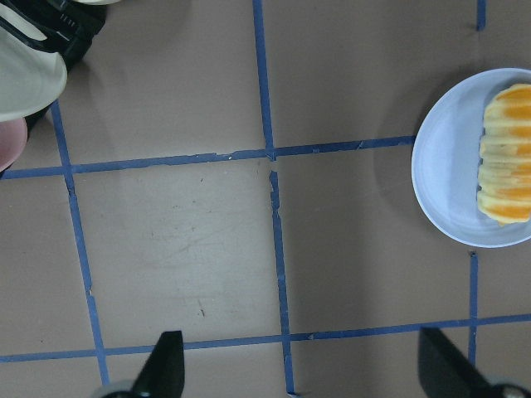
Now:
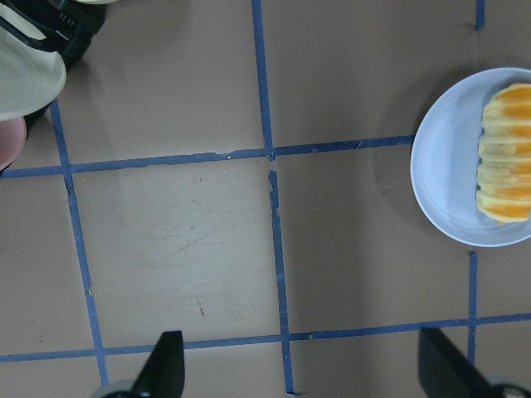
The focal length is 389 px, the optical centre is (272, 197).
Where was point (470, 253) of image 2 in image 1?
[470, 253]
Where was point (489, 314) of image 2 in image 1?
[489, 315]
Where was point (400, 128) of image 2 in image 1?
[401, 129]
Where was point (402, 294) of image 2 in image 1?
[403, 295]
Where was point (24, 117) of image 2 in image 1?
[25, 118]
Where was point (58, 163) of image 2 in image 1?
[59, 164]
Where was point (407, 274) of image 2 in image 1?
[408, 274]
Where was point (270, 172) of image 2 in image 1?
[271, 172]
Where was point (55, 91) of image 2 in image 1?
[56, 92]
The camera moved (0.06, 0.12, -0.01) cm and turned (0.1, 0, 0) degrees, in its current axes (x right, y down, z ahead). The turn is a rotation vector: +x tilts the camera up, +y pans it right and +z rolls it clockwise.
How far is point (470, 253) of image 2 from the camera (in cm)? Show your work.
In image 1: (470, 253)
Lens distortion: small
With the camera's turn undone = (470, 253) rotated by (-0.1, 0, 0) degrees = (470, 254)
Parallax in y = 254 − 253 = 1 px, too small to triangulate
Depth ≈ 48.7 cm
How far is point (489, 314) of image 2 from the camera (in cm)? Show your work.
In image 1: (489, 315)
Lens distortion: small
With the camera's turn undone = (489, 315) rotated by (-0.1, 0, 0) degrees = (489, 316)
Parallax in y = 316 − 314 = 2 px, too small to triangulate
Depth ≈ 50.7 cm
